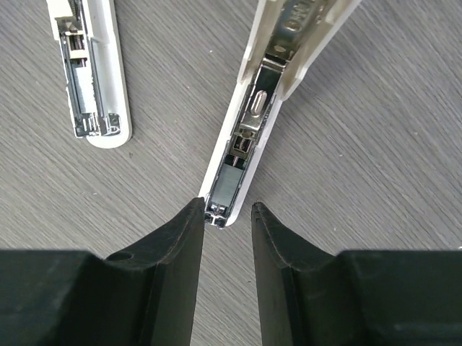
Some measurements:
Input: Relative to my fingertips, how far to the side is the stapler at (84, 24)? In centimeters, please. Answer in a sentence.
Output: The left/right displacement of the stapler at (84, 24) relative to the tool tip is 7.4 centimeters left.
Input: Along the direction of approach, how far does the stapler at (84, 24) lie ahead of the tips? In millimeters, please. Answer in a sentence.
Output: Depth-wise, along the approach, the stapler at (84, 24) lies in front of the fingers by 70 millimeters.
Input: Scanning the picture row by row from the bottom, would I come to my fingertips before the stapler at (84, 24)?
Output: Yes.
